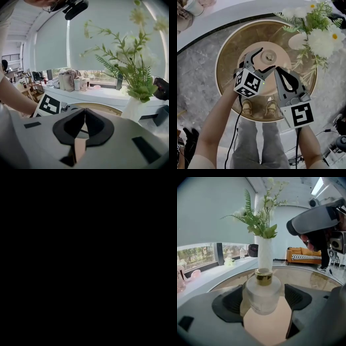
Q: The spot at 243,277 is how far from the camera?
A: Around 28.0 centimeters.
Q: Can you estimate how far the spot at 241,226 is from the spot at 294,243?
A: Best guess: 212.1 centimeters.
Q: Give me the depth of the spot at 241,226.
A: The camera is 76.8 centimeters from the spot at 241,226.
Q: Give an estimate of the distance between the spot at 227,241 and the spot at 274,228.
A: Approximately 66.6 centimeters.
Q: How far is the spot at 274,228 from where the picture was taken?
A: Depth: 16.8 centimeters.
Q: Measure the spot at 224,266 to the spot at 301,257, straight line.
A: Straight line: 192.4 centimeters.
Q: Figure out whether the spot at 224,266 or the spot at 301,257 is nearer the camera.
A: The spot at 224,266.
